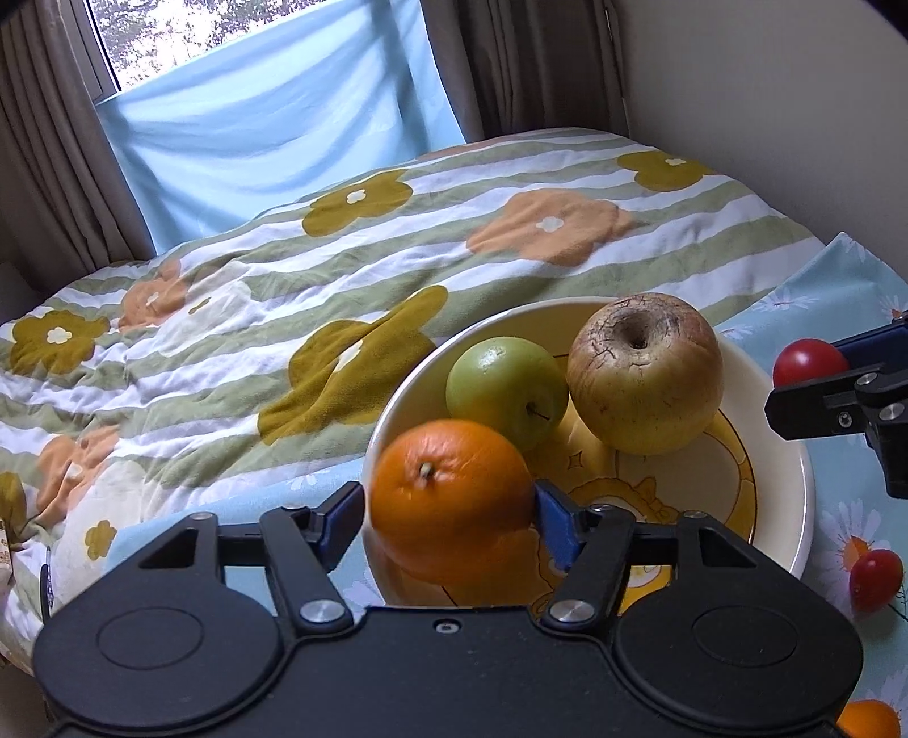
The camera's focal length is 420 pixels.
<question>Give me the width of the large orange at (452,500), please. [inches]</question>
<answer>About 2.1in.</answer>
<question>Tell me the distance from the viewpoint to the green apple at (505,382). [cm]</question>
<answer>About 17.8cm.</answer>
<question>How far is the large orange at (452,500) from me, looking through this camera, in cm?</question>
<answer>About 12.2cm.</answer>
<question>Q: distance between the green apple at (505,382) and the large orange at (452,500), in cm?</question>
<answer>About 7.1cm.</answer>
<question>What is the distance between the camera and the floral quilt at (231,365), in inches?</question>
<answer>About 25.2in.</answer>
